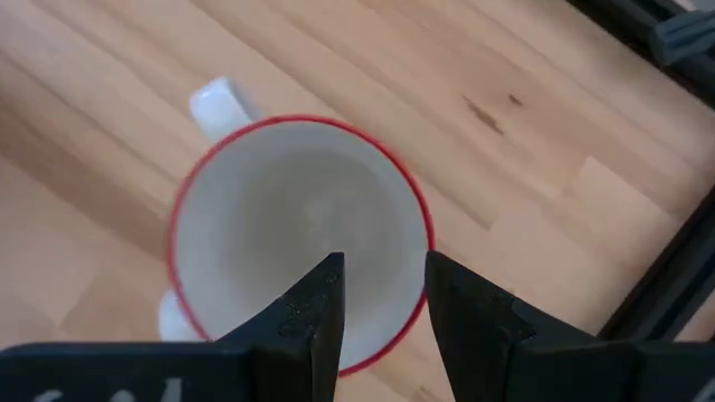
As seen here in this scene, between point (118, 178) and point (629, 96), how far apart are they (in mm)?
317

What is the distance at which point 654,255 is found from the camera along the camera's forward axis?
0.723ft

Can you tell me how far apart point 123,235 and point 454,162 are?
0.683 feet

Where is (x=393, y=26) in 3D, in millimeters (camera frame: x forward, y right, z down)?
(218, 24, -107)

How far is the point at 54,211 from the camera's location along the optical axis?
22.1 centimetres

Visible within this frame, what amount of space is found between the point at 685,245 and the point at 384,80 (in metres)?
0.204

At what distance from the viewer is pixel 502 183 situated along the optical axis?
0.722 ft

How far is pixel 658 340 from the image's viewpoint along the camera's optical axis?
0.205m

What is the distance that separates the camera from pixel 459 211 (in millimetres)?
221

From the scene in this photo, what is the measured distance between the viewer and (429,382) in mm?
224

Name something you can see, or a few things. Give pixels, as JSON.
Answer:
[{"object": "red-rimmed white mug", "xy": [298, 237]}]

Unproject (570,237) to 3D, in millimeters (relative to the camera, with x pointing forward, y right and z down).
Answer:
(221, 133, 21)

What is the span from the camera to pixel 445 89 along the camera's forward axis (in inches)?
8.62

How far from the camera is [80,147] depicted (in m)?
0.220
